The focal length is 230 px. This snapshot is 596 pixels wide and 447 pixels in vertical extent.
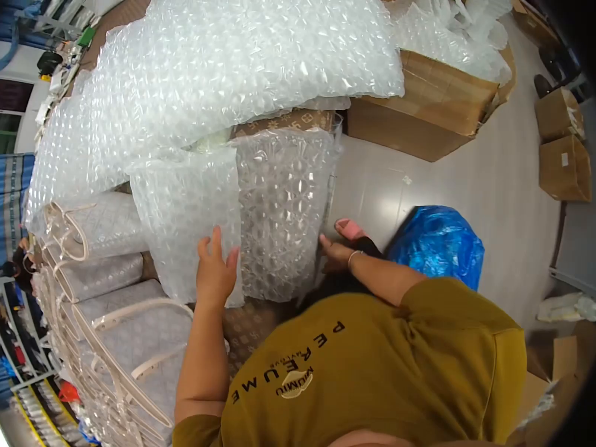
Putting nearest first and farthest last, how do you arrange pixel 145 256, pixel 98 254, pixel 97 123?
pixel 98 254
pixel 97 123
pixel 145 256

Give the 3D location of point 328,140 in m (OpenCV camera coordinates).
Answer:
(0.063, -0.164, 0.432)

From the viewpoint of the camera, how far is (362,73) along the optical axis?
30.0 cm

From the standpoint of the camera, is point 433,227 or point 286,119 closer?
point 286,119

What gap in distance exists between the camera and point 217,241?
0.423 meters

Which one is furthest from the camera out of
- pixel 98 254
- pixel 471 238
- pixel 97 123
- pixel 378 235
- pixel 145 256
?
pixel 378 235

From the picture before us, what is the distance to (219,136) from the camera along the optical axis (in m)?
0.451

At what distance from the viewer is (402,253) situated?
3.233 ft

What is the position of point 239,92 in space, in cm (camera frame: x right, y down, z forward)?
(-8.0, -19.1, 28.6)

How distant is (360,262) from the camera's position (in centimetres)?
48.5

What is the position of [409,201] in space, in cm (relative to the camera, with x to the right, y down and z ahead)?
(62.4, -12.3, 116.7)

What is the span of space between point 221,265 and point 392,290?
309 mm

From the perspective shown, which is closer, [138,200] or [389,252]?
[138,200]

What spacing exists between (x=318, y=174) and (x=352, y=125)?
0.743m

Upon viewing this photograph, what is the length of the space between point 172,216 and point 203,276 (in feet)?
0.418

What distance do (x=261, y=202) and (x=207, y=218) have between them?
0.110 meters

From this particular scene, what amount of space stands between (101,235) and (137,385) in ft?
0.967

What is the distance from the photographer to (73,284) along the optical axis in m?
0.312

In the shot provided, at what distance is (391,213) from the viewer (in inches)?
45.71

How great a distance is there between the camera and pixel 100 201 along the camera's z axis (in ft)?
1.219

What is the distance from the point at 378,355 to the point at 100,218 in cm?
49.7

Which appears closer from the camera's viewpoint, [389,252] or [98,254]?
[98,254]

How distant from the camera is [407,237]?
1011 mm
